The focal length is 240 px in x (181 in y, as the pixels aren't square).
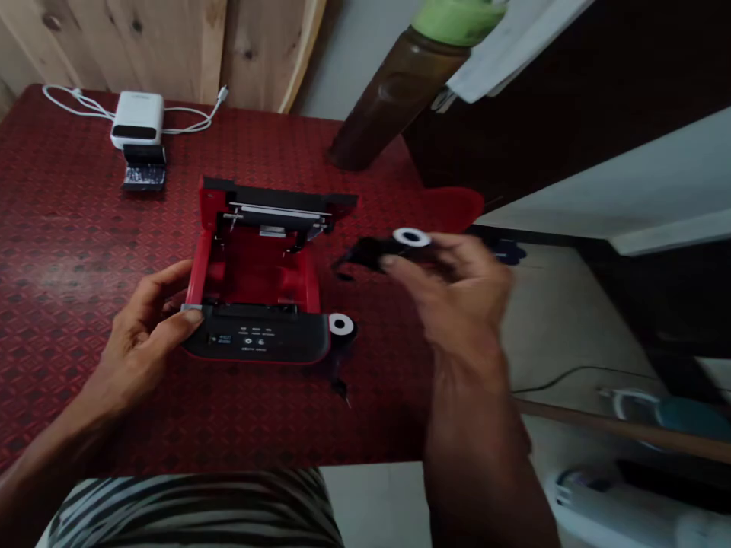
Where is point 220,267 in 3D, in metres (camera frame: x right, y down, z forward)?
(-0.126, -0.008, 0.205)

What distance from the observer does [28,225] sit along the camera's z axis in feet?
0.503

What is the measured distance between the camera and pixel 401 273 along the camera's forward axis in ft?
0.865

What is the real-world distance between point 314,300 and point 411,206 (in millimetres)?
368

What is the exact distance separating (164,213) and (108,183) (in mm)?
105

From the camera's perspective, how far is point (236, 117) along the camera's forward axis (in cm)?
40.1

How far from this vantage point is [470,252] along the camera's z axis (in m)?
0.283

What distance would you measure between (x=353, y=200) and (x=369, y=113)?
293mm

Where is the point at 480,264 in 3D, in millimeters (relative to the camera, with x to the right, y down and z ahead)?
(86, -11, 278)

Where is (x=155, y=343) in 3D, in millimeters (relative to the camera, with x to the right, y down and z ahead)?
(-124, 62, 119)

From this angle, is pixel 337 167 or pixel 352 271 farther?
pixel 337 167

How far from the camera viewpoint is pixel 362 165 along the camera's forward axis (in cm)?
48.7

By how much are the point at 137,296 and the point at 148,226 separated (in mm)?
176

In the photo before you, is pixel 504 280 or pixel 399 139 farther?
pixel 399 139

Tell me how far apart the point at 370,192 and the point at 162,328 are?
0.444 m

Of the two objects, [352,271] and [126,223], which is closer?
[126,223]

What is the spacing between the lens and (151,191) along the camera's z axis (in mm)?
259

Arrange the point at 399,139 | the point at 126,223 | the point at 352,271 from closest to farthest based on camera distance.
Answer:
the point at 126,223, the point at 352,271, the point at 399,139

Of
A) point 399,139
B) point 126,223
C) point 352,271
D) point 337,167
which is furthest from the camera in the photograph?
point 399,139

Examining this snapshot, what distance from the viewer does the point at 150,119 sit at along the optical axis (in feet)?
0.880

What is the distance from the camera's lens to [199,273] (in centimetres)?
18.0

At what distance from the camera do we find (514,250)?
6.779ft

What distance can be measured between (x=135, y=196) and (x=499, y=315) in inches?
17.25
